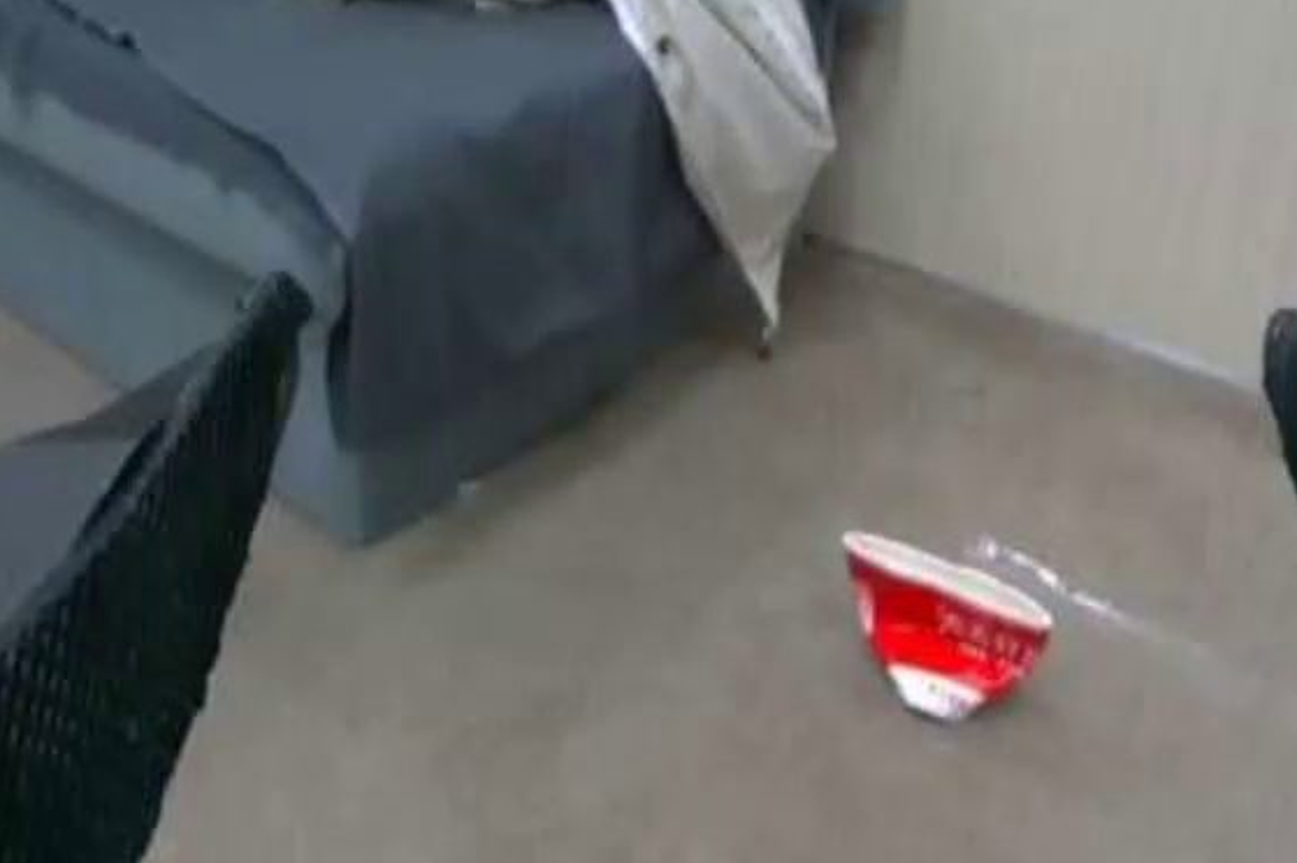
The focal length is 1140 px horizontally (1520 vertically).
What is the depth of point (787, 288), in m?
1.388
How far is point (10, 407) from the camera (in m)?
1.118
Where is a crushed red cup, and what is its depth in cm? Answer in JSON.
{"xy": [957, 639], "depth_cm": 82.5}
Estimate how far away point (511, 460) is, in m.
1.068
